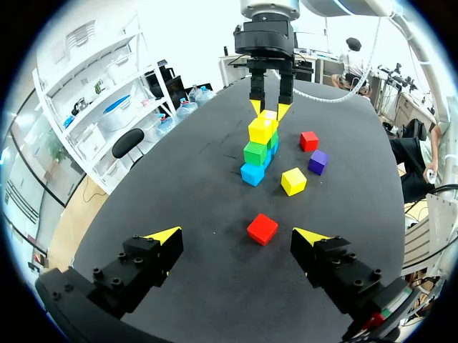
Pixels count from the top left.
Prompt: Does the green cube at pixel [255, 151] measure under 3.1 inches across?
Response: Yes.

Prompt: What is the camera-frame offset (left/right, up/down, forward/back) of the yellow cube at pixel [293, 179] relative to the red plastic cube at pixel [262, 228]?
Response: Right by 2.2 inches; up by 2.5 inches; forward by 1.6 inches.

Prompt: Relative to the purple cube at pixel [318, 160], is the red plastic cube at pixel [262, 228] up or down in the image?
Response: Down.

Prompt: To be horizontally centred in the wrist-camera photo, does the purple cube at pixel [318, 160] need to move right or left?
Response: Left.

